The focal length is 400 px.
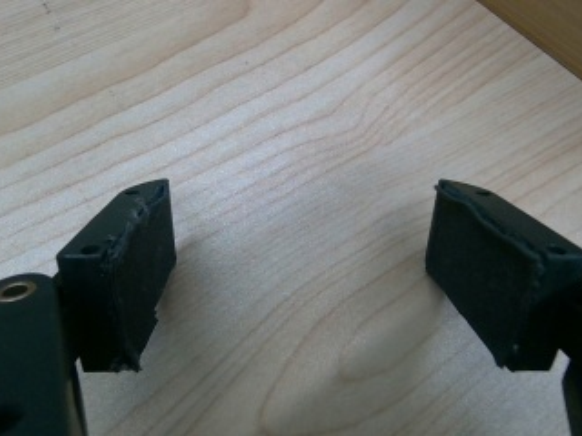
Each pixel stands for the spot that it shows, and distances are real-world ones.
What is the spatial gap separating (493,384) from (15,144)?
0.478 feet

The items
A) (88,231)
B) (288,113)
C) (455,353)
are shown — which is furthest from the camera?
(288,113)

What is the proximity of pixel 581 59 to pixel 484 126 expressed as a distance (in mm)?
42

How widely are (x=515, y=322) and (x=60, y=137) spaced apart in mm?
126

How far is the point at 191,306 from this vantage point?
9.7 cm

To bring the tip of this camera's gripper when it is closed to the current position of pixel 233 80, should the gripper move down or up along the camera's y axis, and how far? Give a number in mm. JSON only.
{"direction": "up", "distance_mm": 47}

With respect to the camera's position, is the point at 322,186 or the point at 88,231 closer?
the point at 88,231

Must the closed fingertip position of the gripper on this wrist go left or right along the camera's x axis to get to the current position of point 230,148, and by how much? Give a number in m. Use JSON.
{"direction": "left", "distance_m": 0.023}

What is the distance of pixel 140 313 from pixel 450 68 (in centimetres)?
12.3

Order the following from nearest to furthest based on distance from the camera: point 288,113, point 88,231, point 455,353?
point 88,231 < point 455,353 < point 288,113

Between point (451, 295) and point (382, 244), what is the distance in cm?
2.3

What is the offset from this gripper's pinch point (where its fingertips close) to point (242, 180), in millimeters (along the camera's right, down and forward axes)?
(-19, -13, 1)

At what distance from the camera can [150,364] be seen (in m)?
0.091

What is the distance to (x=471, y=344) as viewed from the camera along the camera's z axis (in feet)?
0.318

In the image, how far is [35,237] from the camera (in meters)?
0.103

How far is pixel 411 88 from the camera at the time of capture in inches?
5.12

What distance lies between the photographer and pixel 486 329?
0.077 metres

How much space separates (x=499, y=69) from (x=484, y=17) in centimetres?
2.6

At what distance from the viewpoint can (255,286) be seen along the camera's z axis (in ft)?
0.329

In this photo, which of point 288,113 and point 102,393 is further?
point 288,113

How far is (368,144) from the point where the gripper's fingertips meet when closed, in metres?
0.031

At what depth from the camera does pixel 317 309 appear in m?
0.098

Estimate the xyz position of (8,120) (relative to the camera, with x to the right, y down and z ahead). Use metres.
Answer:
(-0.088, -0.030, 0.119)

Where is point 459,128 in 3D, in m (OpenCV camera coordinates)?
(0.052, -0.028, 0.124)

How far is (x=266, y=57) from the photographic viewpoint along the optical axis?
0.133 meters

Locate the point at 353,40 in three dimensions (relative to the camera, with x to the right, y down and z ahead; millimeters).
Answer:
(22, -62, 138)
